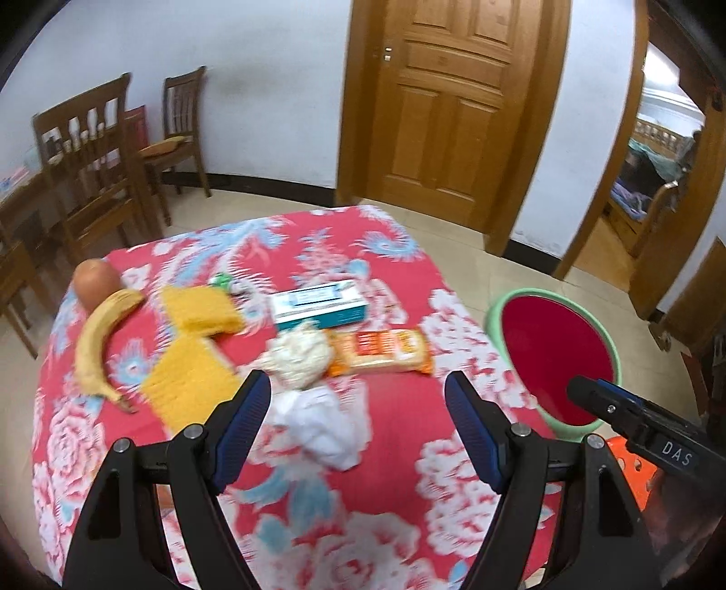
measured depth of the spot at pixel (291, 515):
15 centimetres.
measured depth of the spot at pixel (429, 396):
24 centimetres.
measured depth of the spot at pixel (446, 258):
133 centimetres.
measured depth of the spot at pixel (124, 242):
110 centimetres.
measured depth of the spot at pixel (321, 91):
110 centimetres.
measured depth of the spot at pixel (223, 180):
163 centimetres.
